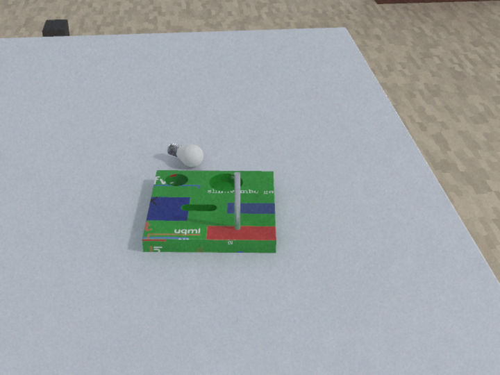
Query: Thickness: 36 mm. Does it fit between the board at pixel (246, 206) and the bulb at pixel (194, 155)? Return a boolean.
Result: false
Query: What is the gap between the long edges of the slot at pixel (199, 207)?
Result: about 10 mm
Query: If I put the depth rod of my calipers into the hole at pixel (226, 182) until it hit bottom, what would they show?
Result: about 9 mm
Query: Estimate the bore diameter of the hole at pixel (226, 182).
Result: about 30 mm
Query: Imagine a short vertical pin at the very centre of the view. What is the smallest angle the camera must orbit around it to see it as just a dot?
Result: about 57 degrees
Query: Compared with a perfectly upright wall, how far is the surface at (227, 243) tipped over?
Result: about 1 degree
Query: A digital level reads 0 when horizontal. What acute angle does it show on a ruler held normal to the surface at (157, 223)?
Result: about 90 degrees
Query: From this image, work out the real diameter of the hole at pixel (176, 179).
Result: about 20 mm
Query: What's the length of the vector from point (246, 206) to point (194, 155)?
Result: about 93 mm
